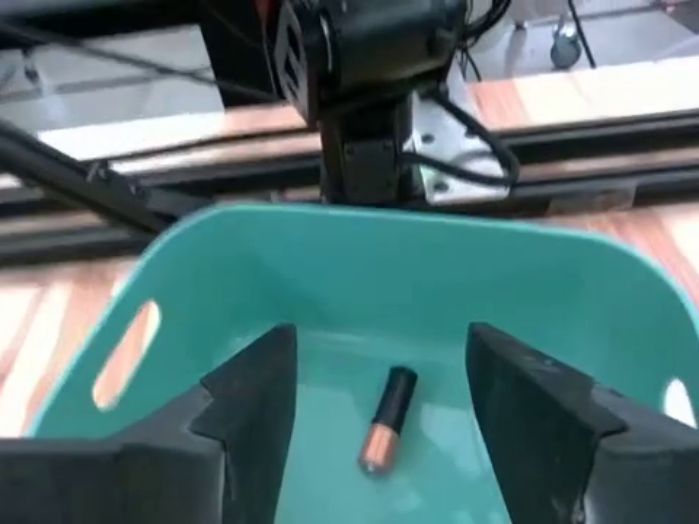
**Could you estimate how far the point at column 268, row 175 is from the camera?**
325 mm

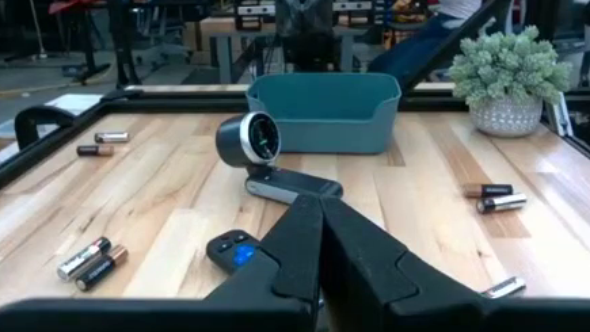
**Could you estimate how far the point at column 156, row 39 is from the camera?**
4780 mm

